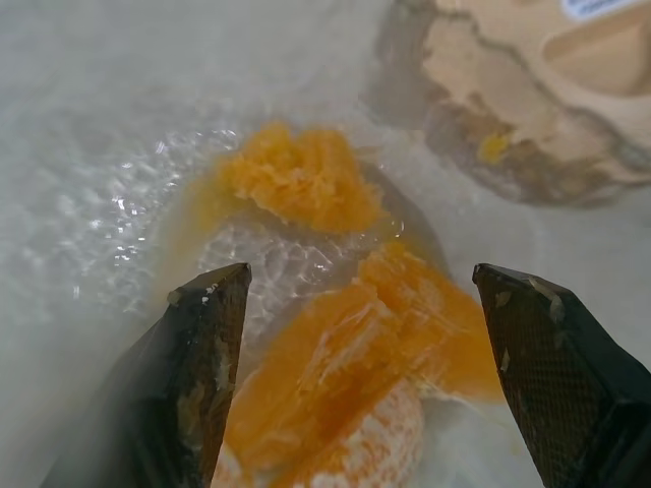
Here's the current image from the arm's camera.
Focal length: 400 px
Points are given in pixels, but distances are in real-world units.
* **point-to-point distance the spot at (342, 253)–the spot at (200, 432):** 85 mm
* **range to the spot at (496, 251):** 149 mm
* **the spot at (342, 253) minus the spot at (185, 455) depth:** 80 mm
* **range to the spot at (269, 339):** 136 mm
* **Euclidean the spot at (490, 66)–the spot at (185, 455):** 155 mm
